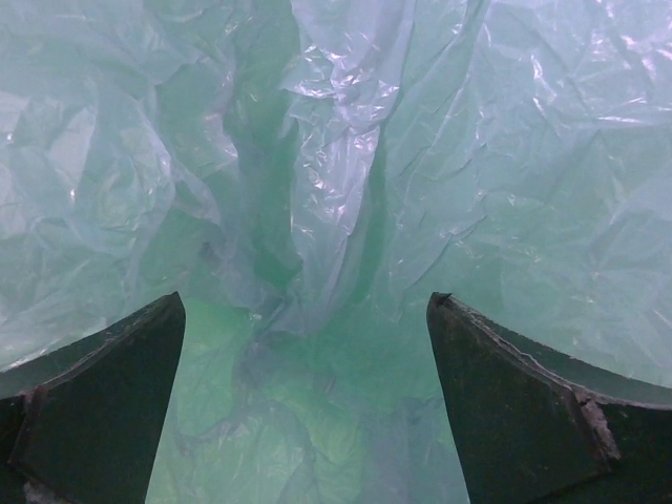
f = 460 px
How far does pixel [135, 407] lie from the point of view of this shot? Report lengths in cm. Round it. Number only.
11
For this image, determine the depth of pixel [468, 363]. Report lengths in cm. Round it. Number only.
12
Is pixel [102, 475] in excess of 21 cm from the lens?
no
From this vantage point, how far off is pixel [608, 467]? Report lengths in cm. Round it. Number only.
6
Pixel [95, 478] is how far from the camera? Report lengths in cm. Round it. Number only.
9
